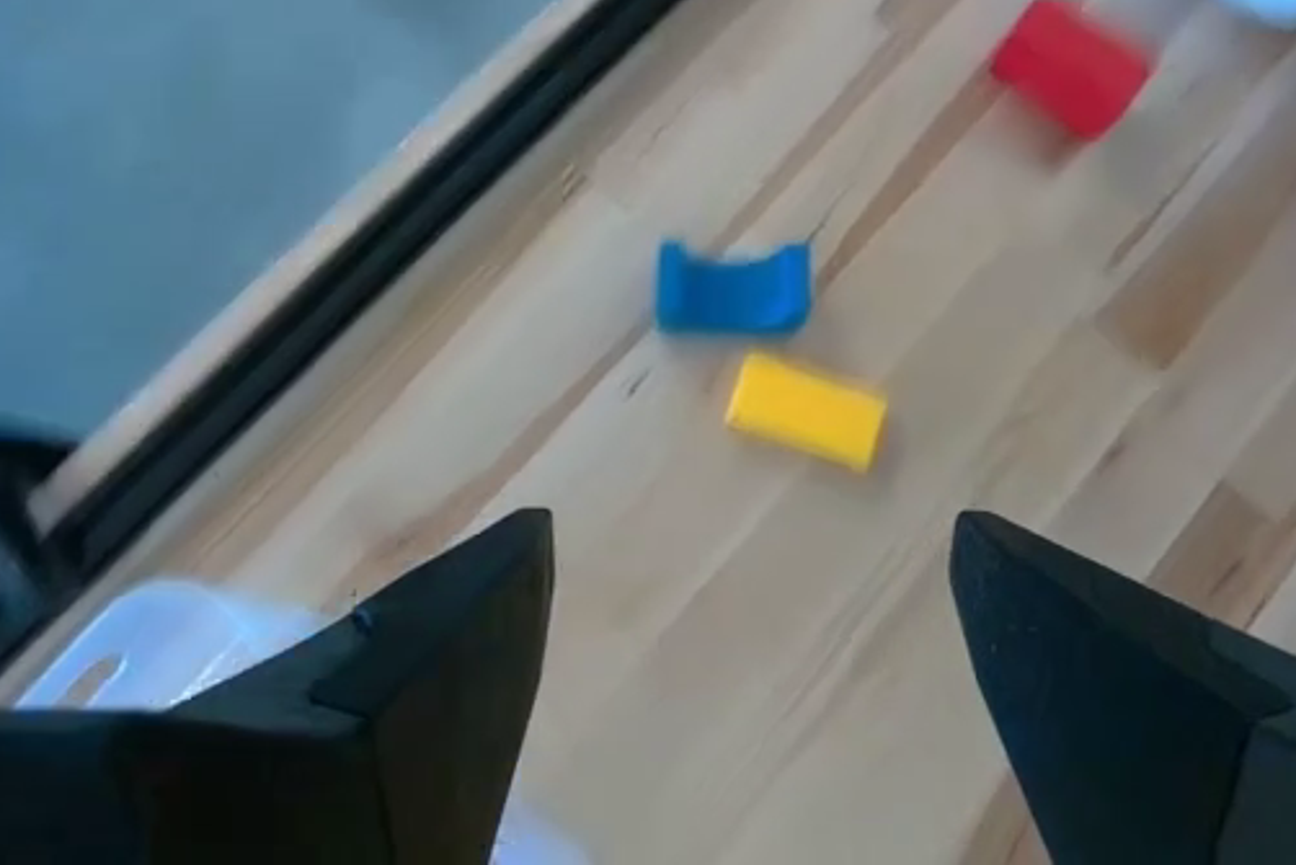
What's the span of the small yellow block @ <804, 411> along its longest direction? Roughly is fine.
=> ~6 centimetres
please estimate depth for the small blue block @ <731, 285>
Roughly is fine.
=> ~35 centimetres
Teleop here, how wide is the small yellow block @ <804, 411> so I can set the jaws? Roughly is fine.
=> ~3 centimetres
